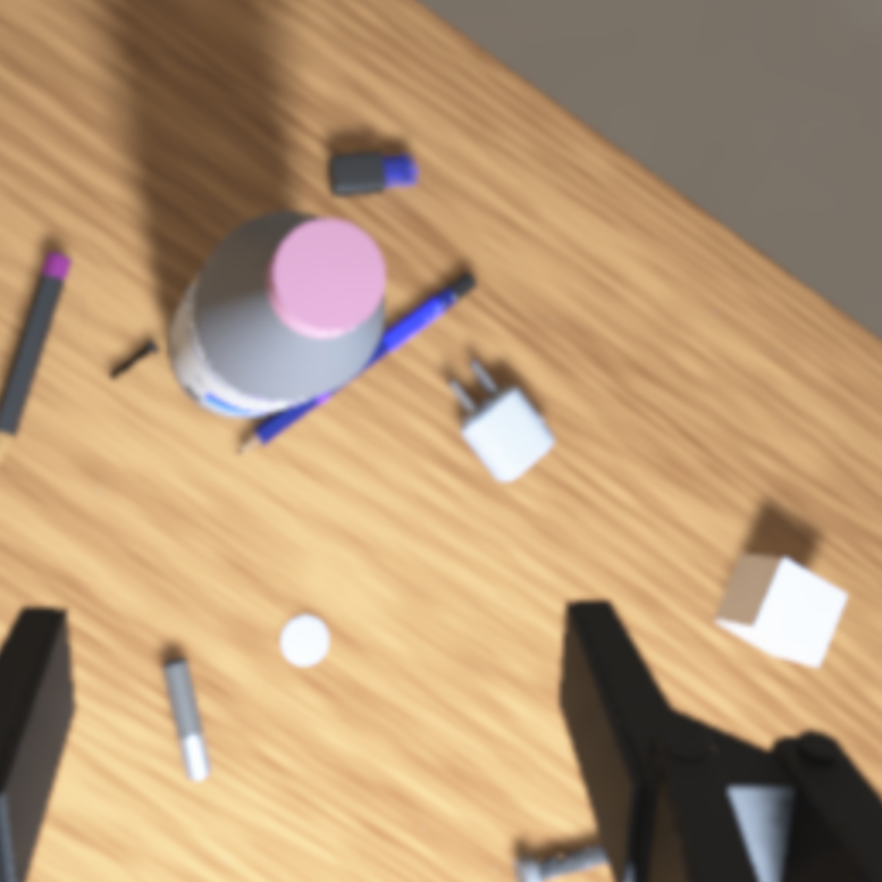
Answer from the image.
Input: how far do the fingers have to go forward to get to the bolt at x=553, y=866
[centimetres] Round it.
Output: 22
Input: Is the bolt at x=553, y=866 higher or lower than the gripper's aim point in the wrist camera, and by what distance in centimetres? Round it.
Output: down by 27
Input: To line the hand up with the battery, how far left or right, and how far up or down in centimetres? Round it.
Output: left by 5, then down by 20
Input: What distance is the coin at x=304, y=638 from the robot's fingertips in centimetres? Round it.
Output: 31
Input: How far do I need to slide sideways to line up with the bolt at x=553, y=866 in centimetres? Round it.
Output: right by 10
Input: Does the pencil at x=389, y=342 lie on the left-hand or right-hand side of the gripper?
Output: right
Input: Is the pencil at x=25, y=359 left or right of the gripper, and by how much in centimetres? Round it.
Output: left by 11
